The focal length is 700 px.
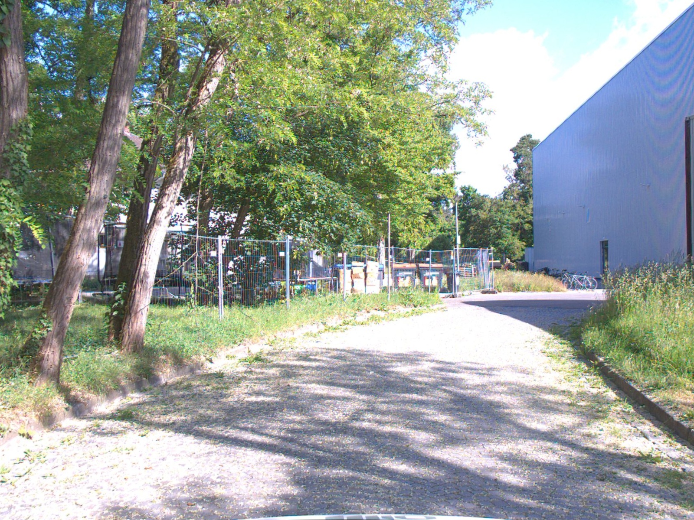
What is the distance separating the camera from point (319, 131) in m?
19.6

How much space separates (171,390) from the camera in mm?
8950

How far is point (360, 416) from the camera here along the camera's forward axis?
7.09 metres

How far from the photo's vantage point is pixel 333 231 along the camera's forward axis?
742 inches

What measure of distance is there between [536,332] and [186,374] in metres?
8.36

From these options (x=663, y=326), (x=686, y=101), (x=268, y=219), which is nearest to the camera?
(x=663, y=326)

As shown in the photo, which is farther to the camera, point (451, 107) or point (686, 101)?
point (686, 101)

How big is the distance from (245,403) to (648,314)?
256 inches

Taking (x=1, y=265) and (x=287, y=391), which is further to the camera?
(x=287, y=391)

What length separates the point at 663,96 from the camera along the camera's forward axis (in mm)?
41732

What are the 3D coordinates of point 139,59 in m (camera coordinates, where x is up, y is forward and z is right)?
(1.97, 7.19, -2.14)

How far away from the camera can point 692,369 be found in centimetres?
820

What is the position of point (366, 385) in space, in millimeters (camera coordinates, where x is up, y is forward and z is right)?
(-1509, 8876, 249)

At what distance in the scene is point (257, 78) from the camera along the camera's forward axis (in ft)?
28.6

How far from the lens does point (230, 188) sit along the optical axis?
19.1m

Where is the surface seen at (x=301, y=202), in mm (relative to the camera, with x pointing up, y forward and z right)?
(1460, 18670, -1222)

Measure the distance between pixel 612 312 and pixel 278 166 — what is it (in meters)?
9.70

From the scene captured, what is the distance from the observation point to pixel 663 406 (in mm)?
7307

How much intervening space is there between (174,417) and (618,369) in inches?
235

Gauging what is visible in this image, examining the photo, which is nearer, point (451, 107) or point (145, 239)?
point (145, 239)

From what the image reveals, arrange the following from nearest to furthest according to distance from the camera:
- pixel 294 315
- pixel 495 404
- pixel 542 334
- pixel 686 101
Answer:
pixel 495 404
pixel 542 334
pixel 294 315
pixel 686 101

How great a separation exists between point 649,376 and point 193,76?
6.82 m

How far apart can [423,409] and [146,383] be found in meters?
3.74
